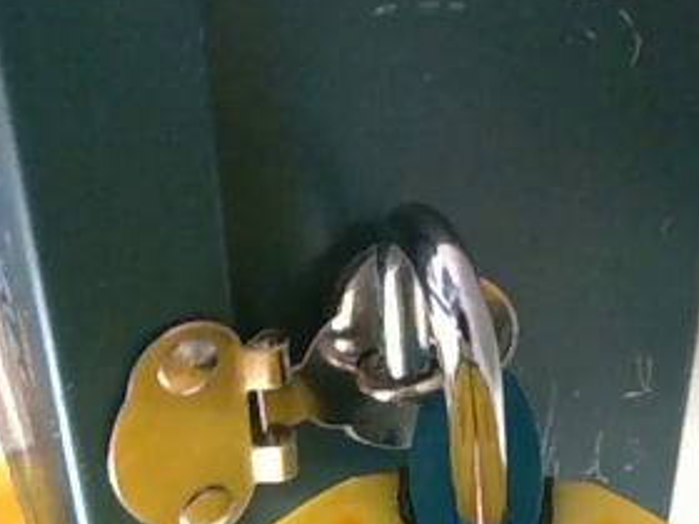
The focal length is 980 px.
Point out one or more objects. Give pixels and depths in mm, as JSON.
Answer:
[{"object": "latch", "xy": [218, 427], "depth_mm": 92}, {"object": "padlock", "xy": [505, 467], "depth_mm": 80}]

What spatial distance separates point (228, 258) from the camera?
88 millimetres

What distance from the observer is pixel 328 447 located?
0.335 ft

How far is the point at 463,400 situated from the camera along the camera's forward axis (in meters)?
0.080

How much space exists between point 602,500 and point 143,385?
4.1 centimetres

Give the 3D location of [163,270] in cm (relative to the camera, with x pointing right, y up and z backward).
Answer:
(-1.5, -0.1, -8.5)

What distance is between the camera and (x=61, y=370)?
3.36 inches

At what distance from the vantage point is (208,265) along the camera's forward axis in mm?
87

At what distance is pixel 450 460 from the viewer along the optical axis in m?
0.083

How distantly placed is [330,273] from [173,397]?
0.059ft

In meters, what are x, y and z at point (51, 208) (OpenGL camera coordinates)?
(-0.023, 0.004, -0.079)

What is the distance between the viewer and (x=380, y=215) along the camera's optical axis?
94 mm

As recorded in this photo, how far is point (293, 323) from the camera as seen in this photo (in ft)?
0.309
